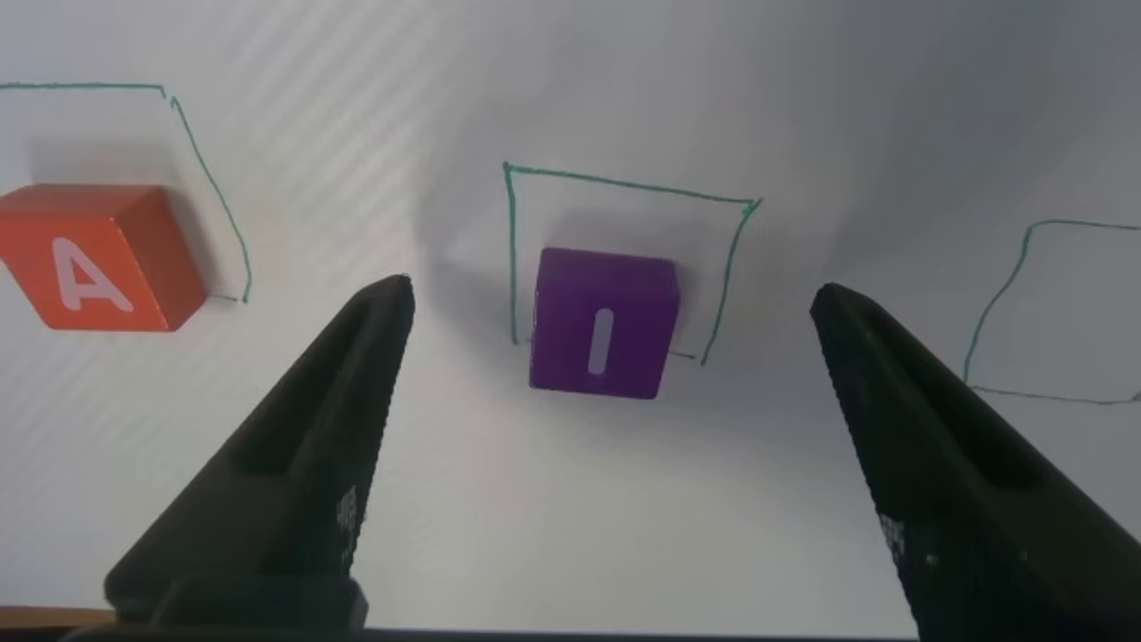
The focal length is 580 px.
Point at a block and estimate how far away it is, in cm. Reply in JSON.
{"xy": [93, 246], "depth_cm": 11.7}
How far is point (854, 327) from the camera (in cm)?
11.2
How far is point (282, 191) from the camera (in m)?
0.12
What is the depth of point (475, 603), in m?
0.22
